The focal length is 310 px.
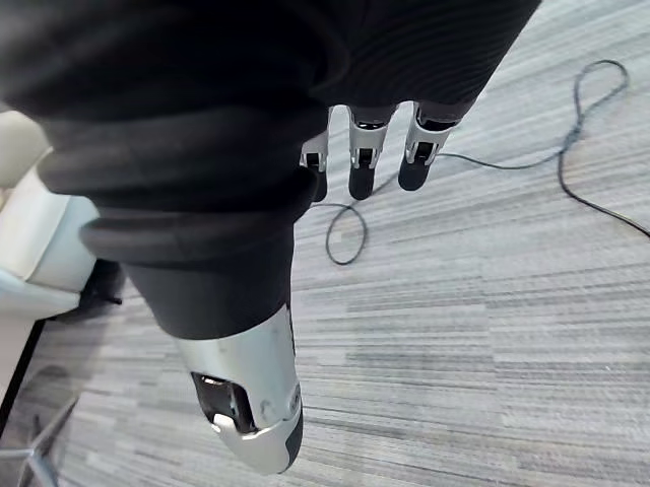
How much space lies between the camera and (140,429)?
98.4 centimetres

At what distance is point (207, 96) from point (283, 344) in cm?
5.4

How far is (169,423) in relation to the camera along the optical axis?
0.923 meters

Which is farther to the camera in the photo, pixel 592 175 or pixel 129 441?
pixel 129 441

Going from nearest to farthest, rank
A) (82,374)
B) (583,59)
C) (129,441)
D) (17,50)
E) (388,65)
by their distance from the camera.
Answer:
1. (17,50)
2. (388,65)
3. (583,59)
4. (129,441)
5. (82,374)

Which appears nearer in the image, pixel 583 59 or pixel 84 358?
pixel 583 59

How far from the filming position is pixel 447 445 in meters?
0.529

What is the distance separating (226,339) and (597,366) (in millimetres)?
625

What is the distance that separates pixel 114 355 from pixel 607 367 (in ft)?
5.083

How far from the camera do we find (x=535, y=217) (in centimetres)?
59.9

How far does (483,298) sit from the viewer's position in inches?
23.35

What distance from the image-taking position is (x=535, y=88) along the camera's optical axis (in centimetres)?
70.3

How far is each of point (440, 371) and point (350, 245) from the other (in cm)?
37.6

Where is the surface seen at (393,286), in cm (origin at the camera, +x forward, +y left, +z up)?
(70.4, -17.6, -7.3)

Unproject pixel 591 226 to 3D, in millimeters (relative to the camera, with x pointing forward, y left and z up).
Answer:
(543, -487, 50)

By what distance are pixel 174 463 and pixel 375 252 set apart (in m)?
0.799

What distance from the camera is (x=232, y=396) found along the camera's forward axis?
6.8 cm

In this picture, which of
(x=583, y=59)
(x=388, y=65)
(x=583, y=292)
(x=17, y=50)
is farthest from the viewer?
(x=583, y=59)

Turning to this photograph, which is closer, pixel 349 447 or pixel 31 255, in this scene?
pixel 349 447

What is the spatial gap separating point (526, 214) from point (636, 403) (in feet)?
1.141

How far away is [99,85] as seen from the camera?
4.0cm

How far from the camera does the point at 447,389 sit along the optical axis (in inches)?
22.26

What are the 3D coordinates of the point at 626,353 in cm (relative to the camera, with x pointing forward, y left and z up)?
(45.6, -46.7, -15.0)
